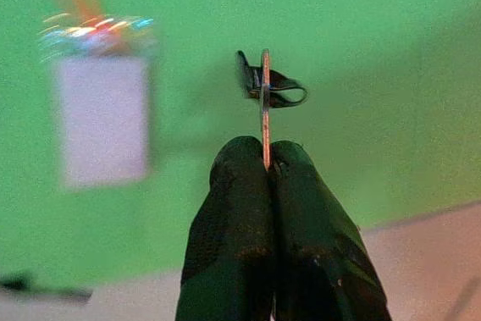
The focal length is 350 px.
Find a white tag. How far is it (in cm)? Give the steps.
Position in the image: (100, 151)
Edge pixels: (61, 122), (147, 118)
Size in the image = √((147 - 61)² + (122 - 118)²) = 86 px
True size ≈ 5.6 cm
Depth = focal length × true size / size in the image = 350 × 5.6 / 86 = 22.8 cm
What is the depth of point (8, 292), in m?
0.36
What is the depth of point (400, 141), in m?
0.30
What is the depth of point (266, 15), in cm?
22.8
